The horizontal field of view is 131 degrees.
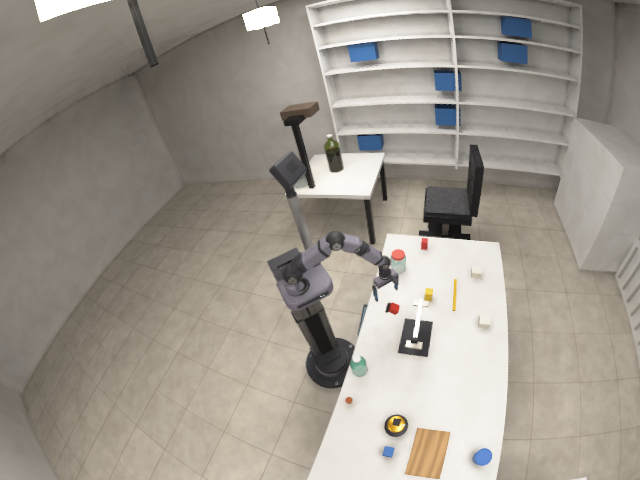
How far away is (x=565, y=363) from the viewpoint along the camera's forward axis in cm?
161.6

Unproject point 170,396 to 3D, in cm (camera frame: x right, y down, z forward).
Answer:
(-153.6, 160.8, 227.1)

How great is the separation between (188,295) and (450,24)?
14.842 feet

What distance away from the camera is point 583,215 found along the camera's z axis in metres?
2.116

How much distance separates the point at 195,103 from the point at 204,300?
11.923 feet

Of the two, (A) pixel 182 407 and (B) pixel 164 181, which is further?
(B) pixel 164 181

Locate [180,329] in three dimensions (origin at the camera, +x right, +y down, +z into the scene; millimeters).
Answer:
(-1658, 1064, 2921)

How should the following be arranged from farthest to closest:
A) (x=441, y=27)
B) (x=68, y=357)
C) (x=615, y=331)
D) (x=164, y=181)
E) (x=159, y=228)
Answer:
(x=164, y=181), (x=159, y=228), (x=68, y=357), (x=441, y=27), (x=615, y=331)

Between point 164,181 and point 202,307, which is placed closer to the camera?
point 202,307

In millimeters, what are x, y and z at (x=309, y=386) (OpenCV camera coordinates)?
(-90, 1261, 2178)

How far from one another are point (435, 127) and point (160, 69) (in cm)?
498.0

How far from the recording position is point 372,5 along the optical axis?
2.452 m

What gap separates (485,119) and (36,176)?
6874 millimetres

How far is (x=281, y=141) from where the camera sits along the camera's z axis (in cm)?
449.8

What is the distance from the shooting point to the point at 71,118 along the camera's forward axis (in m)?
3.244

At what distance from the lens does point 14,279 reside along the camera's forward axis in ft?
8.324

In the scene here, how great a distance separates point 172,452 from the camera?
180.6cm

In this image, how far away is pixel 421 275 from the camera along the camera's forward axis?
1.873m

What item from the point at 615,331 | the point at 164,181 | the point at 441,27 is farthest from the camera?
the point at 164,181

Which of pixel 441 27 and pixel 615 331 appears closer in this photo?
pixel 615 331

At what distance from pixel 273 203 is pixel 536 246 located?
3.869m

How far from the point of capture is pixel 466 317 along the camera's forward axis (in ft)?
5.058

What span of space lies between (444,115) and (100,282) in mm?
6156
